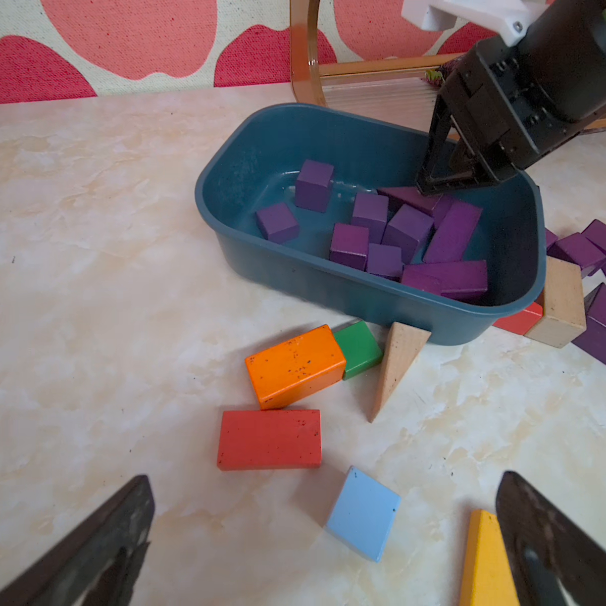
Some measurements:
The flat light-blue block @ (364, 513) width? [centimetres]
2.9 cm
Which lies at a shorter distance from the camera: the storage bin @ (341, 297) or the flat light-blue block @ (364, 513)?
the flat light-blue block
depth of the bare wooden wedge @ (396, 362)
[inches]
8.5 in
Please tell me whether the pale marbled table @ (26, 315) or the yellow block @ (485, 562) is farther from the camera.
the pale marbled table
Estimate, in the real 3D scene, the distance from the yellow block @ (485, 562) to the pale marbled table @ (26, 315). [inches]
13.1 in
